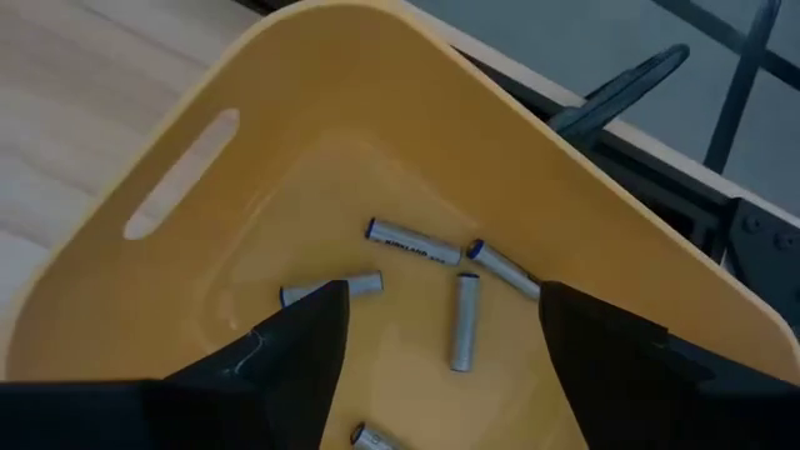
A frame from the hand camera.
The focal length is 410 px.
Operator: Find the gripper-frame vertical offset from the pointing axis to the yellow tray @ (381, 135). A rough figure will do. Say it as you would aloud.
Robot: up thirty millimetres
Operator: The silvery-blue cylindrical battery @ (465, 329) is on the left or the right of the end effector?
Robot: right
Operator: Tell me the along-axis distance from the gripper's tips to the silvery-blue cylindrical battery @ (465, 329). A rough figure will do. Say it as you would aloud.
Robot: sixty-three millimetres
